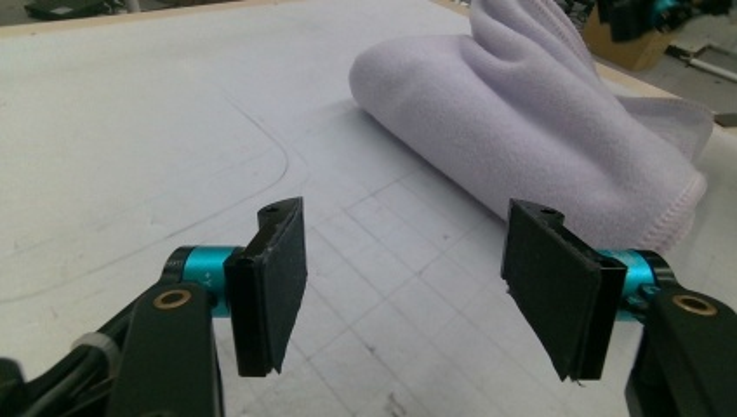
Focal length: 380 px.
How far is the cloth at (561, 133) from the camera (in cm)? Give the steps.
True size ≈ 16.3 cm
Edge pixels: (425, 37), (689, 223)
Size in the image = √((689 − 425)² + (223 − 37)²) = 323 px
Distance = focal length × true size / size in the image = 380 × 16.3 / 323 = 19.2 cm
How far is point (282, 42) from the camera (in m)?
0.319
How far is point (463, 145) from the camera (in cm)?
20.0
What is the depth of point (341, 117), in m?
0.250
